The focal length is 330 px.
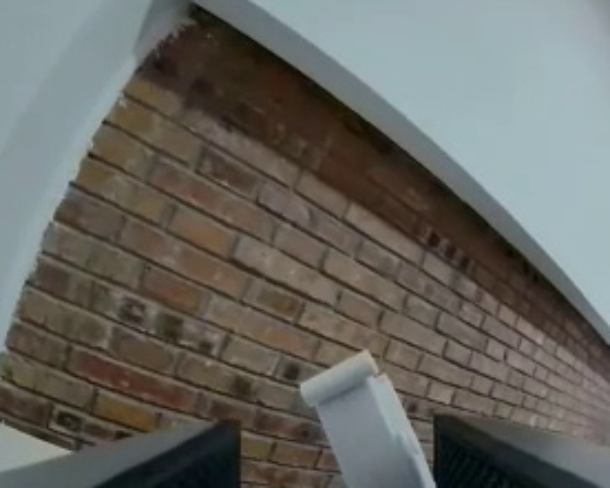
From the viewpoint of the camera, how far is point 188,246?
0.569 m

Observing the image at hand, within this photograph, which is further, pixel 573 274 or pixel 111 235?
pixel 573 274

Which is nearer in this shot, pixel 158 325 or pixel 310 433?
pixel 158 325

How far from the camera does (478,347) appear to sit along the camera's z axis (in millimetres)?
866

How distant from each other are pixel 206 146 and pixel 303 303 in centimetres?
34.6

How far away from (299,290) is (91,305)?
1.220 ft

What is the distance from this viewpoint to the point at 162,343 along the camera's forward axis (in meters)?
0.552

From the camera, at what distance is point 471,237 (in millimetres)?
838

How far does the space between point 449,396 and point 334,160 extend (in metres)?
0.705

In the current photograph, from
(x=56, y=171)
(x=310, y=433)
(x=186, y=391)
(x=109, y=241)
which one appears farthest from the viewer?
(x=310, y=433)

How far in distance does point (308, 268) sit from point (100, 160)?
419mm

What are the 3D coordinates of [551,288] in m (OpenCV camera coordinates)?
(0.892, 0.156, 1.024)

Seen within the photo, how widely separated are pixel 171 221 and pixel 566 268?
3.342ft

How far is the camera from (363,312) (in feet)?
2.326

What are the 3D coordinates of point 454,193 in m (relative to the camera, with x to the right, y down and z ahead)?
(0.383, -0.135, 0.808)

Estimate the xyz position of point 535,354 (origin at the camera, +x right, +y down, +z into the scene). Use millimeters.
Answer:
(825, 396, 1002)

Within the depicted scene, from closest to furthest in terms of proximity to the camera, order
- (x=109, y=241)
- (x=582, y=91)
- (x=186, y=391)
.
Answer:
1. (x=109, y=241)
2. (x=186, y=391)
3. (x=582, y=91)

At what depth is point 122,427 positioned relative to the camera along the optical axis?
520mm

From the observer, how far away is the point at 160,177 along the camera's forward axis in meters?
0.549

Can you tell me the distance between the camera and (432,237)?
780mm

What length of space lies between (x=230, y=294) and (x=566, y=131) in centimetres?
99.2

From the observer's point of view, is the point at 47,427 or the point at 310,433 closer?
the point at 47,427

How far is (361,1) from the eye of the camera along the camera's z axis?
1.666ft
